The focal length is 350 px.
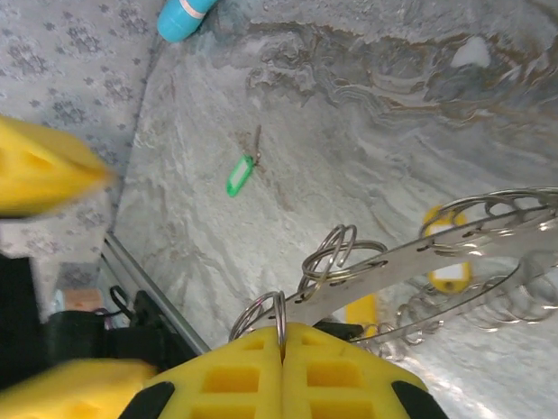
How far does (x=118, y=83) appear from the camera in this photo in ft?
1.969

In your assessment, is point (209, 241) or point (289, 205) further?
point (209, 241)

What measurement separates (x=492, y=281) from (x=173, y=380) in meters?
0.172

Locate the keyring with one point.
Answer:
(450, 275)

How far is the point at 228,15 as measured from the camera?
1.352 ft

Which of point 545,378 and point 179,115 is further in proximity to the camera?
point 179,115

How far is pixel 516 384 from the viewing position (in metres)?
0.166

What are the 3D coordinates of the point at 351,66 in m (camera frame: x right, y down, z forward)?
(0.055, -0.108, 0.265)

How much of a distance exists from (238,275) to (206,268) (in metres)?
0.058

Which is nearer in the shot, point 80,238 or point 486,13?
point 486,13

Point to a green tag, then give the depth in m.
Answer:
(239,174), 0.351 m

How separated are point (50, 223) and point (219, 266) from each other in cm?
40.2

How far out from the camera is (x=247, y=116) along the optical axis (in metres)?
0.359

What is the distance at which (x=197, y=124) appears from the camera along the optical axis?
435 millimetres

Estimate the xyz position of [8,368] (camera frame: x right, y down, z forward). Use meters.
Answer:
(-0.107, 0.063, 0.138)

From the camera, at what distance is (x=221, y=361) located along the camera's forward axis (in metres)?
0.072

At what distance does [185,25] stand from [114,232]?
366 mm

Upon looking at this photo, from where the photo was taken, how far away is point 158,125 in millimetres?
528

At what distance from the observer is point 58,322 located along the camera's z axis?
33.8cm
